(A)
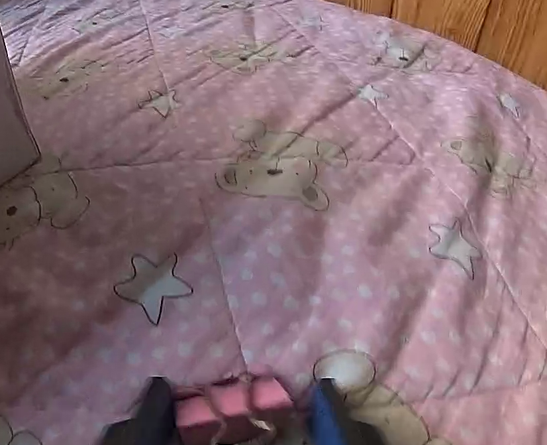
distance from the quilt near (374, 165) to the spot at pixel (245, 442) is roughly 14.4 centimetres
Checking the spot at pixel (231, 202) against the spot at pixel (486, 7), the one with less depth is the spot at pixel (231, 202).
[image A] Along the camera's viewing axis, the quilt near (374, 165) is 19.9 centimetres out.
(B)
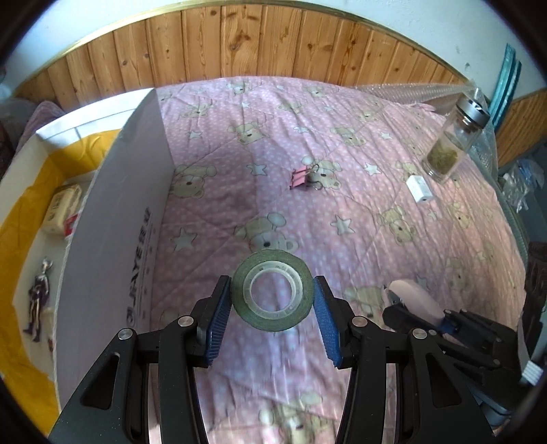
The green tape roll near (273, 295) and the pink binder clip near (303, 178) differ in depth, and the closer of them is the green tape roll.
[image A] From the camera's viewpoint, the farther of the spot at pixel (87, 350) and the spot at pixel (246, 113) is the spot at pixel (246, 113).
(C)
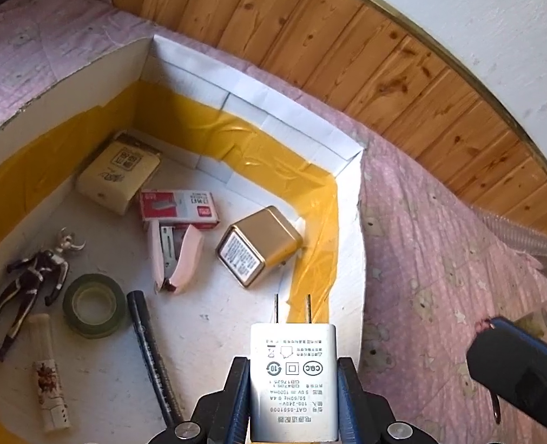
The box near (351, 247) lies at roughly 21.6 centimetres from the camera.
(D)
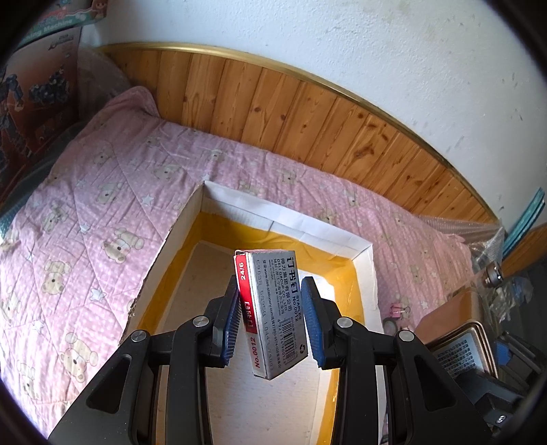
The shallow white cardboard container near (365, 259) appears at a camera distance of 24.9 centimetres.
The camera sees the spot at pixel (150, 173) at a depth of 35.9 centimetres.
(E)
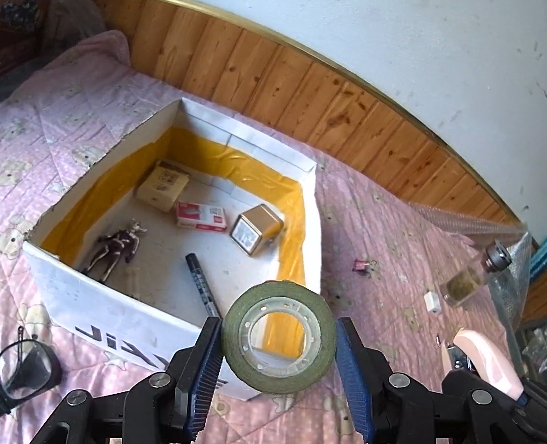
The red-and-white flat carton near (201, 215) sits 38.7 centimetres from the camera.
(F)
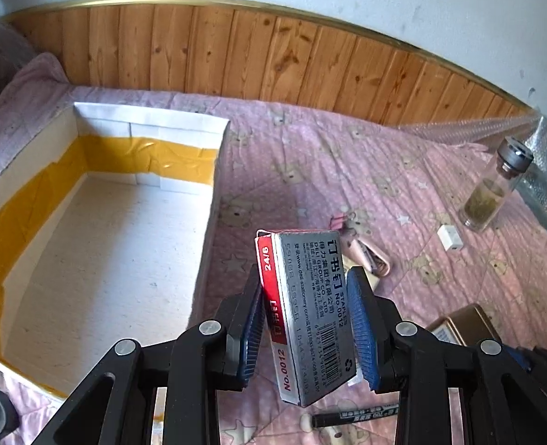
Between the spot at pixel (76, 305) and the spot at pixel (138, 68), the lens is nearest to the spot at pixel (76, 305).
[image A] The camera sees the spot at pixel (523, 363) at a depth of 13.1 centimetres.
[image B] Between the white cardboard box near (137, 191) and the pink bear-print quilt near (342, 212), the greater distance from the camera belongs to the pink bear-print quilt.
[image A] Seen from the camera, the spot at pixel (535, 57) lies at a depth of 29.2 centimetres.
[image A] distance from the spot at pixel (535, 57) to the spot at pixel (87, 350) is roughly 39.8 centimetres
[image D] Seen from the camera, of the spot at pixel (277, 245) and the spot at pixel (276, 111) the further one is the spot at pixel (276, 111).
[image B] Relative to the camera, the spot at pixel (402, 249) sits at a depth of 22.4 centimetres.
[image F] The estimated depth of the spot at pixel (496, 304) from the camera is 33.5 centimetres.
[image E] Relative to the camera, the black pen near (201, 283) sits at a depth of 31.6 centimetres.
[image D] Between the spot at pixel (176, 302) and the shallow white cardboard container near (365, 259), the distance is 24.9 centimetres.
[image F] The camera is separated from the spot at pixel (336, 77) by 59.2 centimetres.
